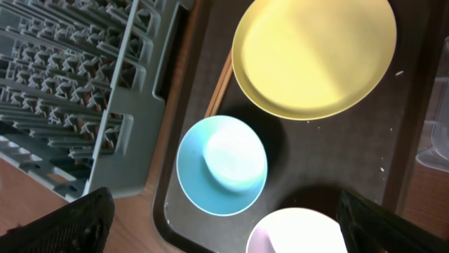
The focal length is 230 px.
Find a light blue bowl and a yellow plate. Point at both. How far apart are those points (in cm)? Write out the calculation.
Light blue bowl: pixel (223, 197), depth: about 30.5 cm
Yellow plate: pixel (313, 45), depth: about 28.4 cm
Gap in the image plane: about 22.7 cm
Depth gap = 30.5 - 28.4 = 2.1 cm
Total distance = sqrt(gap in the image plane^2 + depth gap^2) = sqrt(22.7^2 + 2.1^2) = 22.8 cm
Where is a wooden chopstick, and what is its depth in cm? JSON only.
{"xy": [226, 72], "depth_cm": 32.6}
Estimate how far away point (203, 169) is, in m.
0.33
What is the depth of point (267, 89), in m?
0.30
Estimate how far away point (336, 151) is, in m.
0.27
